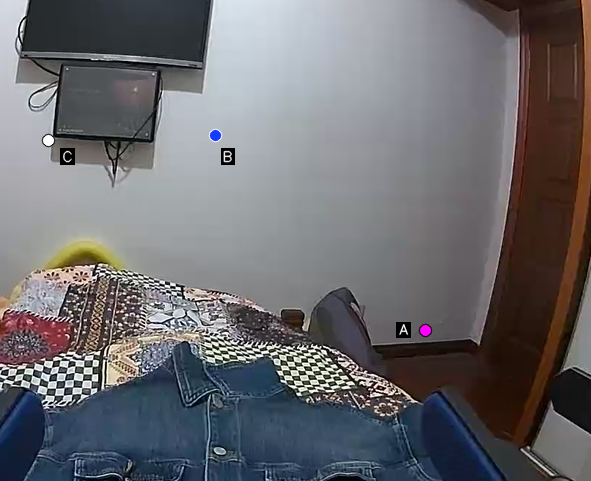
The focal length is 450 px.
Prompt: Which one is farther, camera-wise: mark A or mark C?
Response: Mark A.

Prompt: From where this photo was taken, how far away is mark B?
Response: Roughly 6.0 feet.

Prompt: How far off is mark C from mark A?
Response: Roughly 6.9 feet.

